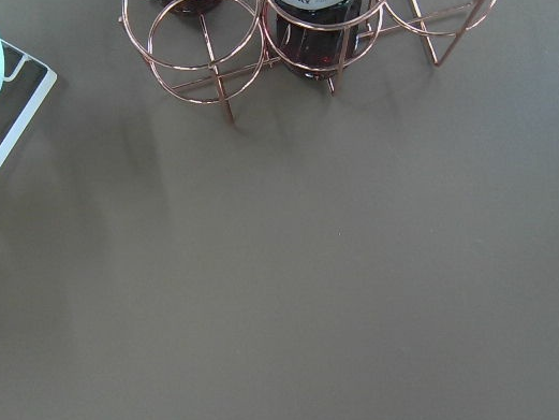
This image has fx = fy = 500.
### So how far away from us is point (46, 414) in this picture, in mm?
387

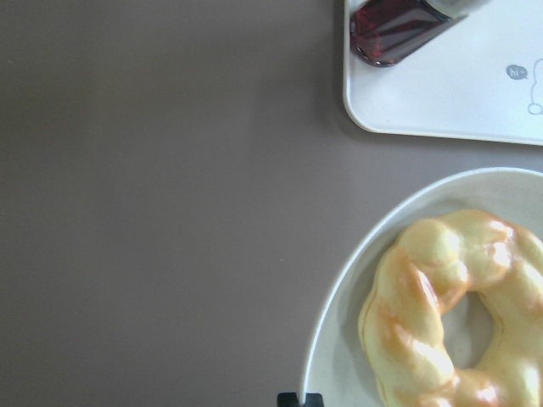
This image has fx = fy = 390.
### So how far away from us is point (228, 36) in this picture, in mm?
342

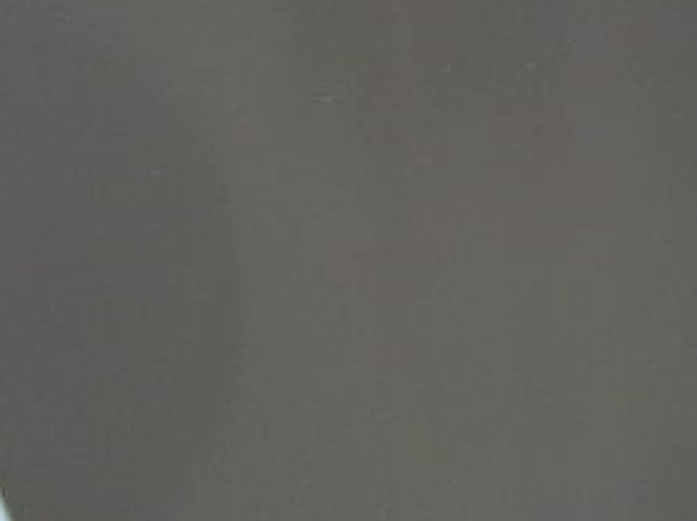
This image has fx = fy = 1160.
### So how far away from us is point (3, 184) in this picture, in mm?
438

